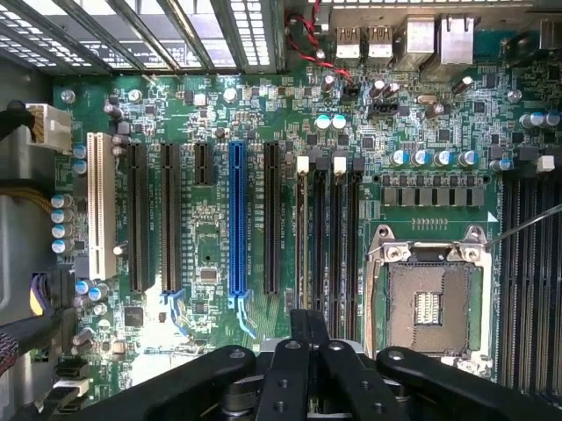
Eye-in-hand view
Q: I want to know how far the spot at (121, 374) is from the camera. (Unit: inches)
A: Around 9 inches
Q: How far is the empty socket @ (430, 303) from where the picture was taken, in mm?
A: Around 210 millimetres
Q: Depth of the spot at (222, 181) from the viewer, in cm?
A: Around 21 centimetres
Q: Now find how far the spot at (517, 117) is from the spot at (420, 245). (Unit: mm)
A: Around 97 millimetres
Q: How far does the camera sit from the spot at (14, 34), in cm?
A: Around 16 centimetres
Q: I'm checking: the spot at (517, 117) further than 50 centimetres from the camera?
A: No
